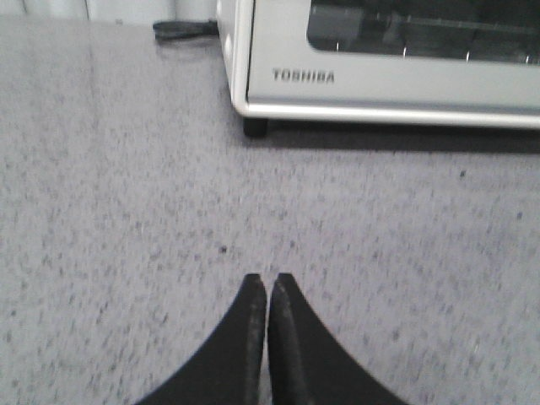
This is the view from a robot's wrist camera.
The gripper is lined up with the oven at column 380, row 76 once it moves 74 mm right and 43 mm up.
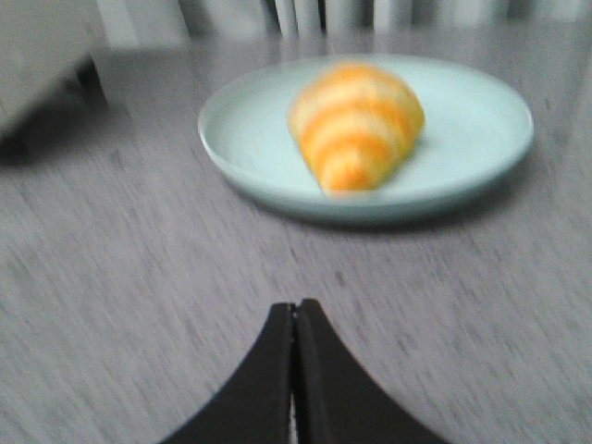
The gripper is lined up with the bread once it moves 33 mm right and 29 mm up.
